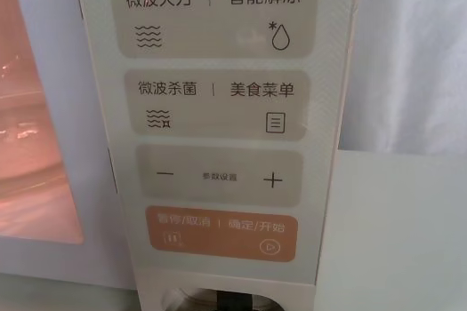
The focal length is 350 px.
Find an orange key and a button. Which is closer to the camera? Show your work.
Orange key: at (221, 237), depth ≈ 13.8 cm
Button: at (189, 301), depth ≈ 16.3 cm
Depths: 13.8 < 16.3
Closer: orange key
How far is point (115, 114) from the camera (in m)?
0.12
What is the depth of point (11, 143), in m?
0.30
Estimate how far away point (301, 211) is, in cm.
12.6
